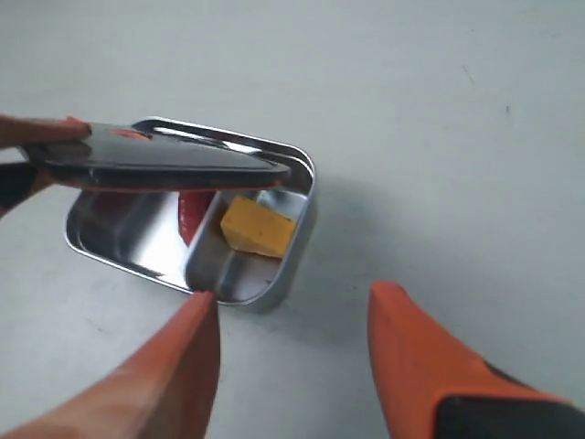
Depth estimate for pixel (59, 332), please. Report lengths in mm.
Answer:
432 millimetres
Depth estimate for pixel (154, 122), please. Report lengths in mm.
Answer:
452 millimetres
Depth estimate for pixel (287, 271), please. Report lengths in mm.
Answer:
381 millimetres
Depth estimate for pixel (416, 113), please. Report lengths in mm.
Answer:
457 millimetres
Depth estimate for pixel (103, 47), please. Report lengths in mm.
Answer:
639 millimetres
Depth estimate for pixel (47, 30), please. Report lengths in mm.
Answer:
694 millimetres
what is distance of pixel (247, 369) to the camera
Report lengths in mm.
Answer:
370 millimetres
